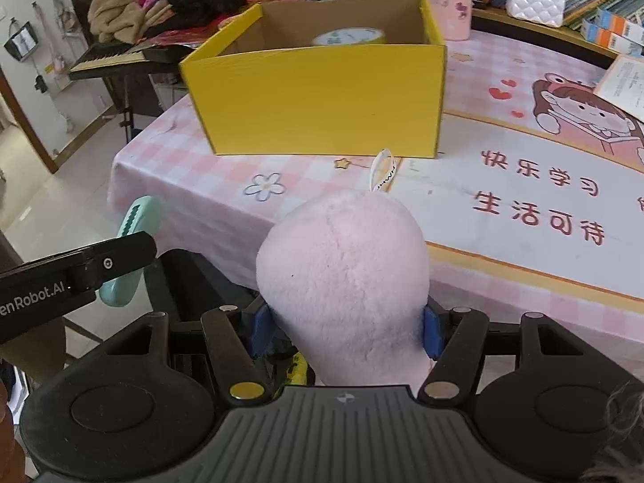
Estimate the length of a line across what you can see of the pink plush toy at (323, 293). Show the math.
Real size ≈ 5.8 cm
Edges: (263, 295), (428, 291)
Size in pixels = √((428 − 263)² + (295 − 291)²) = 165 px
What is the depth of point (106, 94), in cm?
198.8
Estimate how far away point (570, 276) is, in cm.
21.9
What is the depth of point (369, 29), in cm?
36.4
